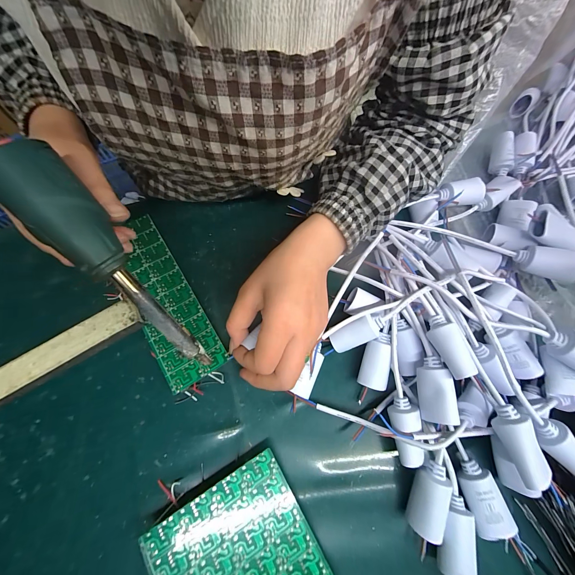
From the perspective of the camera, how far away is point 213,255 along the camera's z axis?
30.4 cm

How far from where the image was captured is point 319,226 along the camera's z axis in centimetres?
23.8

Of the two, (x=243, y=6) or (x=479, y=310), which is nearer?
(x=243, y=6)

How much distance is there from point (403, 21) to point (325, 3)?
57 millimetres

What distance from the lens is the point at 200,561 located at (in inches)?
7.75

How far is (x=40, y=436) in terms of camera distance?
23.5 cm

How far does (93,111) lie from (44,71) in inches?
4.38

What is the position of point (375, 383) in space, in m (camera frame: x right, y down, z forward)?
(0.080, 0.088, 0.240)

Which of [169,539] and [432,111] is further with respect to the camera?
[432,111]

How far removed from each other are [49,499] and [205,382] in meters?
0.15

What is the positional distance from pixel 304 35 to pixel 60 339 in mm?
301

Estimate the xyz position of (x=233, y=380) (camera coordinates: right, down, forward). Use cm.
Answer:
(-5.3, 9.1, 25.8)

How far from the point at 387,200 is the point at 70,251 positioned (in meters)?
0.25

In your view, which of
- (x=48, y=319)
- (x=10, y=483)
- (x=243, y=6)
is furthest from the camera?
(x=48, y=319)

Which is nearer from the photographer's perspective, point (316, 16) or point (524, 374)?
point (316, 16)

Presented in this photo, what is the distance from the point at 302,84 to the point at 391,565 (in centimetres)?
36.2

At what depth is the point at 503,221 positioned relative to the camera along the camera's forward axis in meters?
0.31

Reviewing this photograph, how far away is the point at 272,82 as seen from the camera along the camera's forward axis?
161 mm

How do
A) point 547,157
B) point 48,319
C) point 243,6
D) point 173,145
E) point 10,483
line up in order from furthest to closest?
point 547,157
point 48,319
point 10,483
point 173,145
point 243,6

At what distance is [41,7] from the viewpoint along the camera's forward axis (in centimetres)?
13.7

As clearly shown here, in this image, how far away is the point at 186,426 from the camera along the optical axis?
24.4 centimetres

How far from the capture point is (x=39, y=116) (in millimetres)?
218

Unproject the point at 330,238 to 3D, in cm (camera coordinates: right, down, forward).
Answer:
(4.0, -4.6, 24.7)
